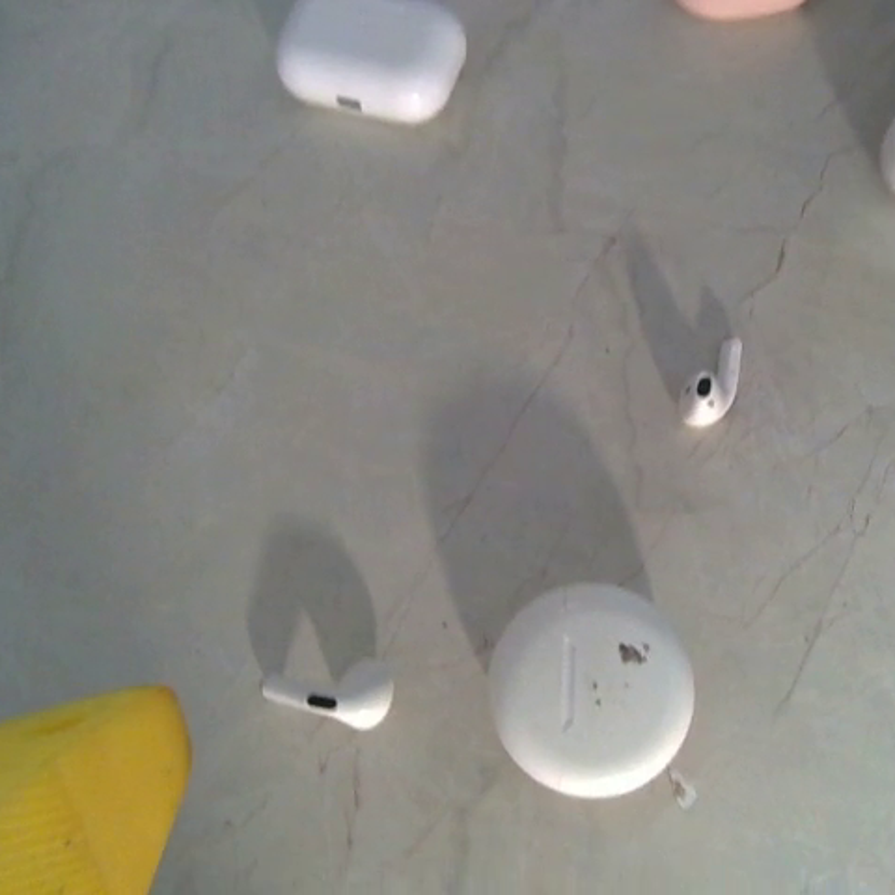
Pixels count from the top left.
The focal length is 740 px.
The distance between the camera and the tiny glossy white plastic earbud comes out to 20.3 cm.
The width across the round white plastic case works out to 4.8 cm.
